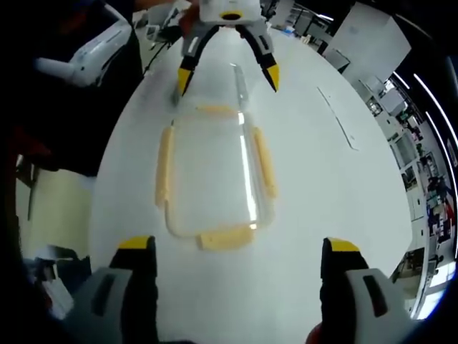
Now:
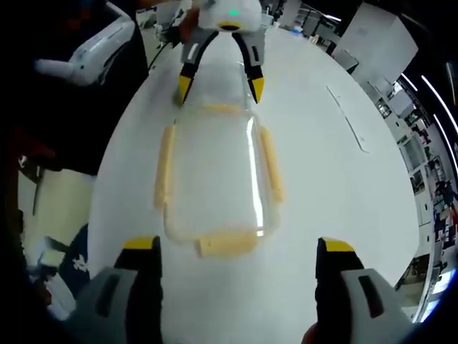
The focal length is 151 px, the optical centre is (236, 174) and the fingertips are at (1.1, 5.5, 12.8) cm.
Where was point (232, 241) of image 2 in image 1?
[229, 236]
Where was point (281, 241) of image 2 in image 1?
[275, 234]
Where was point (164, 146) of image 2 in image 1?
[163, 146]
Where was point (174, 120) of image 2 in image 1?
[172, 121]
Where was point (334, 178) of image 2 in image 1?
[325, 175]
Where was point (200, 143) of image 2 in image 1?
[198, 143]
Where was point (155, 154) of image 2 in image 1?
[154, 154]
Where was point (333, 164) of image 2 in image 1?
[323, 162]
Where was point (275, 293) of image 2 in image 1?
[272, 286]
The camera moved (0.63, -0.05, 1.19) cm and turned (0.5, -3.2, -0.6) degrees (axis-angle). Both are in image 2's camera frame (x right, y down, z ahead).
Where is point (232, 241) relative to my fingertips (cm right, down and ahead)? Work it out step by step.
Same point in image 1: (229, 236)
Lens distortion: small
Without the rotation = (229, 236) rotated by (-0.5, 3.2, 0.6) degrees = (237, 237)
Parallax in x = 237 − 232 = 5 px, too small to triangulate
Depth ≈ 16.3 cm
Right of the camera ≈ -0.5 cm
Down from the camera ≈ 7.7 cm
Offset = (right, down, depth) − fingertips = (-0.5, 7.7, 16.3) − (1.1, 5.5, 12.8) = (-1.6, 2.2, 3.5) cm
Would the fingertips close on that exact spot? no
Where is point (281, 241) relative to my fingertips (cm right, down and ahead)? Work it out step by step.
Same point in image 1: (275, 234)
Lens distortion: small
Without the rotation = (275, 234) rotated by (-0.5, 3.2, 0.6) degrees = (284, 237)
Parallax in y = 237 − 241 = -4 px, too small to triangulate
Depth ≈ 17.4 cm
Right of the camera ≈ 5.7 cm
Down from the camera ≈ 8.5 cm
Offset = (right, down, depth) − fingertips = (5.7, 8.5, 17.4) − (1.1, 5.5, 12.8) = (4.6, 3.0, 4.6) cm
Would the fingertips close on that exact spot? no
